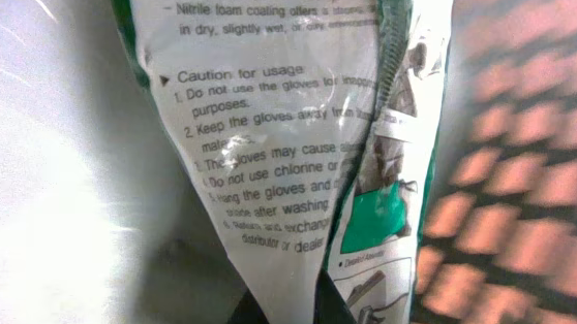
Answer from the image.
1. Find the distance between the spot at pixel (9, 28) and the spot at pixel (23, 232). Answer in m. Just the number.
0.081
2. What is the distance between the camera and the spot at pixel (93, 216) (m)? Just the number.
0.149
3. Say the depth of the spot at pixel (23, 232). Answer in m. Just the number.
0.138
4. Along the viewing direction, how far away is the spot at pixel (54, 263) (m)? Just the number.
0.143
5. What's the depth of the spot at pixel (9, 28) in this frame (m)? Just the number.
0.130
